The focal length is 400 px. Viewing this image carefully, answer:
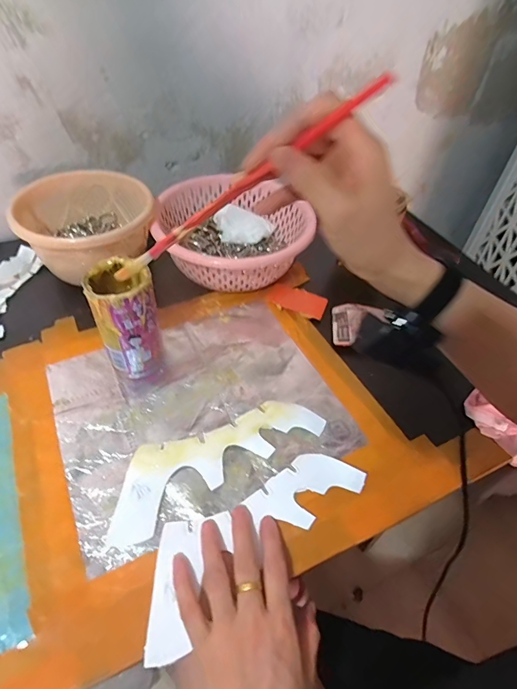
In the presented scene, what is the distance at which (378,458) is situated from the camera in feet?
1.379

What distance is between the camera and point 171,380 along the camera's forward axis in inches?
18.14

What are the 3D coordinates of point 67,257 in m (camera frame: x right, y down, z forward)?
(-0.235, -0.107, 0.496)

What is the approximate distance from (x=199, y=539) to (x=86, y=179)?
1.650 feet

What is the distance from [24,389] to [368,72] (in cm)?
69.5

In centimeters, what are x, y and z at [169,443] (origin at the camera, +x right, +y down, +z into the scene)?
(-8.8, 9.8, 40.2)

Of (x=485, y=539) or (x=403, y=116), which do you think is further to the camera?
(x=485, y=539)

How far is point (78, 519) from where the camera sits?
0.352m

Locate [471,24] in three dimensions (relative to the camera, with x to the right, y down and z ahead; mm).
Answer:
(345, -518, 656)

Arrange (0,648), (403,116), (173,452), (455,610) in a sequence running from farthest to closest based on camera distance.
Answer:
(455,610), (403,116), (173,452), (0,648)

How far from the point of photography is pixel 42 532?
342mm

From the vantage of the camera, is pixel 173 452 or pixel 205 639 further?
pixel 173 452

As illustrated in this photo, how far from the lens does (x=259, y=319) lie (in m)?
0.539

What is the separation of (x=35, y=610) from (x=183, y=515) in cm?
12.5

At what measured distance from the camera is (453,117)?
0.779 metres

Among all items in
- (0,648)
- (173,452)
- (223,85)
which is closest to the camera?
(0,648)

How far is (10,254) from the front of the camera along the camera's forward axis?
0.586 m

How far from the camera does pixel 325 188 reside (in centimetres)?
27.0

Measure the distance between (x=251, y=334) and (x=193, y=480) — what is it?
0.200 metres

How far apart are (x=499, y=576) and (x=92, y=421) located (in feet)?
3.289

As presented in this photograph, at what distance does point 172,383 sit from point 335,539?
0.231 m

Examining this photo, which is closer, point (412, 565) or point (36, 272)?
point (36, 272)

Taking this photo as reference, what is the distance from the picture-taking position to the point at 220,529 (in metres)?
0.358
